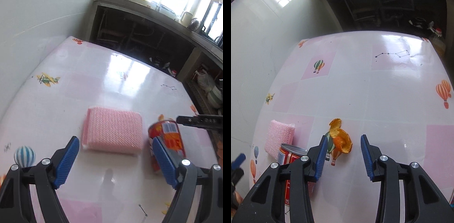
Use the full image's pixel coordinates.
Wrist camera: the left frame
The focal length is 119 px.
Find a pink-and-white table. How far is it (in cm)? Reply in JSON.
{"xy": [114, 83], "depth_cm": 33.2}
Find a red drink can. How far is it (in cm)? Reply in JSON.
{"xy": [169, 137], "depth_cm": 17.9}
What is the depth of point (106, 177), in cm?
16.9
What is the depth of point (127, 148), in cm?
18.9
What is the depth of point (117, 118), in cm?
21.4
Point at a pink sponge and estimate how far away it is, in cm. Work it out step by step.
Location: (113, 132)
Opposite edges: (83, 127), (142, 134)
Size in the image = √((142 − 83)² + (134 − 127)²) = 59 px
Actual size ≈ 10.6 cm
Depth = focal length × actual size ÷ size in the image = 119 × 10.6 ÷ 59 = 21.4 cm
